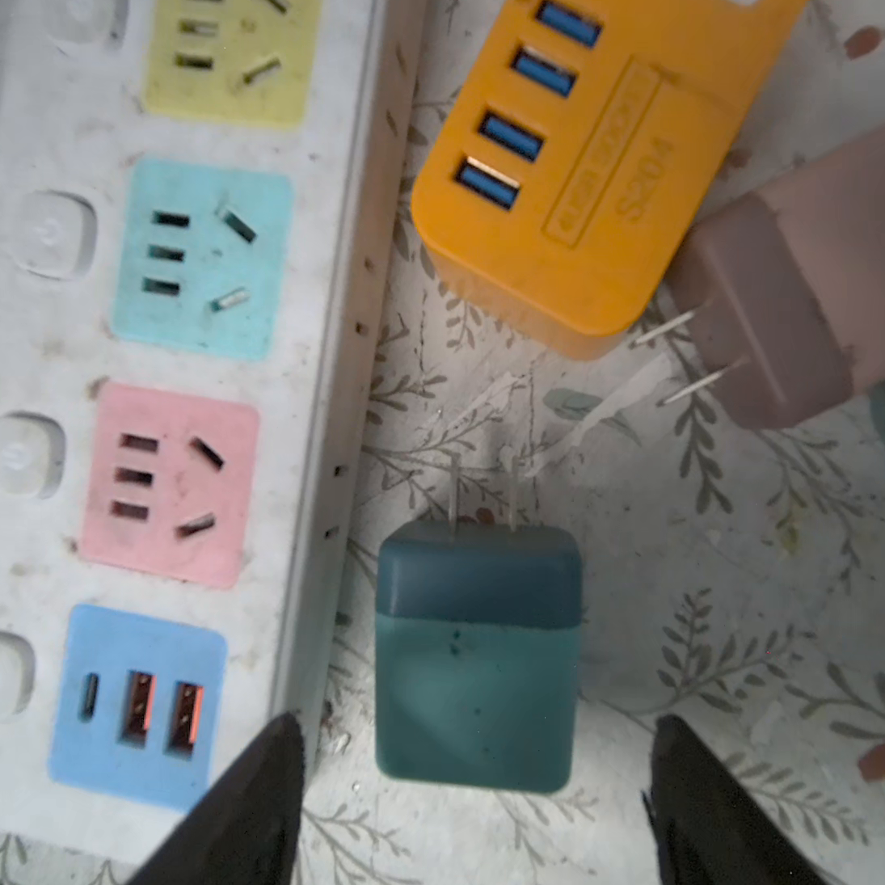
### If the gripper and the pink cube plug at (x=839, y=271) were listed in the camera's left-to-right order, would the pink cube plug at (x=839, y=271) come last?
yes

### As a diptych made by cutting this image in two, which panel shows the pink cube plug at (x=839, y=271), left or right?
right

### In a top-to-bottom list of what's in the photo, would the darker teal cube plug at (x=477, y=659) be placed after the pink cube plug at (x=839, y=271)?
yes

